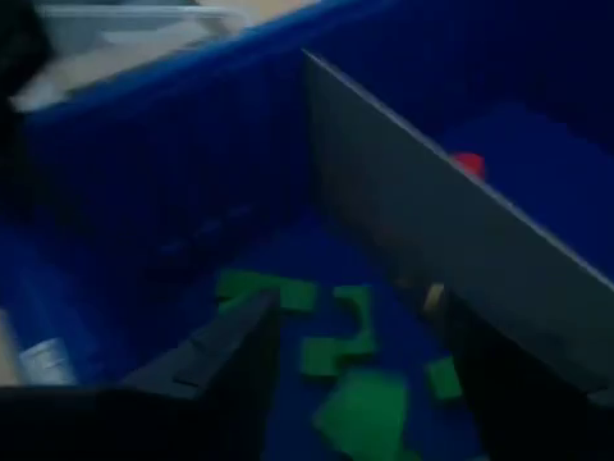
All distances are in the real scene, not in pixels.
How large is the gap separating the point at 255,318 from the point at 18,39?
17.9 cm

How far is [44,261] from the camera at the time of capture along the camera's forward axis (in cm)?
17.9

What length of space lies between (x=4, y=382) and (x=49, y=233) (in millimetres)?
258

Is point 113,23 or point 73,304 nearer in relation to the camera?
point 73,304

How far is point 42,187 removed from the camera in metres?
0.198

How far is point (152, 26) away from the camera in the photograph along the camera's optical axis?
0.492 meters

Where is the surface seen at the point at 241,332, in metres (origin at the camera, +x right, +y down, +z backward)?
(-0.012, 0.019, -0.078)

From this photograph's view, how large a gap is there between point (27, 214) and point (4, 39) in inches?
2.91

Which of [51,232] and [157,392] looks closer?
[157,392]

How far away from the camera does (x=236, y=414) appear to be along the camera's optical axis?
0.074 meters

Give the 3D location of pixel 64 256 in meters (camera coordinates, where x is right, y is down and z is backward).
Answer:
(-0.111, 0.012, -0.194)

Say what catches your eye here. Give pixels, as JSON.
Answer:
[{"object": "blurred green block", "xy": [366, 410]}]

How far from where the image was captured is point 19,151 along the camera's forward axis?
0.193 meters

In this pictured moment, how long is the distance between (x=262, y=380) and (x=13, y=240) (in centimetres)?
15.2

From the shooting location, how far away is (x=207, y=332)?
7.8cm

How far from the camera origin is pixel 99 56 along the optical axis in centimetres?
47.6

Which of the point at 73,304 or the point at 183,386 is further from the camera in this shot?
the point at 73,304

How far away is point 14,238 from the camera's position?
0.184 meters
